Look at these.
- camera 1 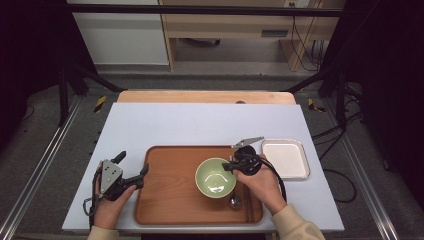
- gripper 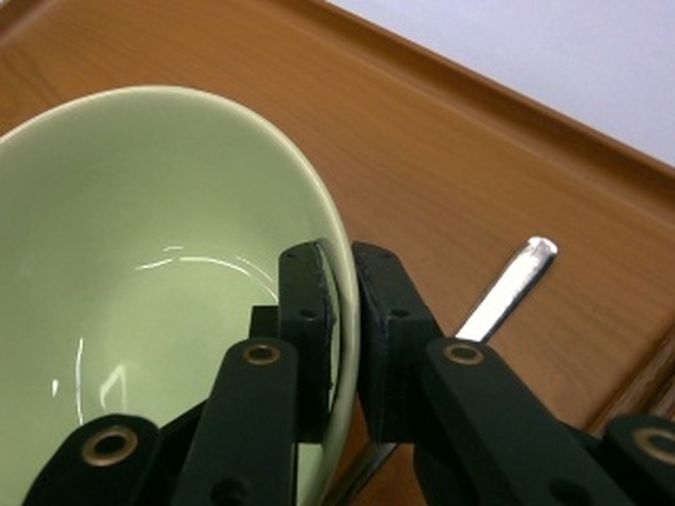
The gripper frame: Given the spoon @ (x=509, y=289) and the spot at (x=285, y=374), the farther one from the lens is the spoon @ (x=509, y=289).
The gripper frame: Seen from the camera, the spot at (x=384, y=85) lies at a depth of 19.3cm.
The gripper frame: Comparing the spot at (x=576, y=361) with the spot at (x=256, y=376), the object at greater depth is the spot at (x=576, y=361).
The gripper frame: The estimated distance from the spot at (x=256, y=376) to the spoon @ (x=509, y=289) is 11.1cm.
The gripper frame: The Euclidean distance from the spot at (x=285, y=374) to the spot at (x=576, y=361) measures 11.1cm.
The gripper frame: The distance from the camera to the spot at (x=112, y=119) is 13.6cm.
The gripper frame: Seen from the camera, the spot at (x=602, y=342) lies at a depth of 14.4cm.
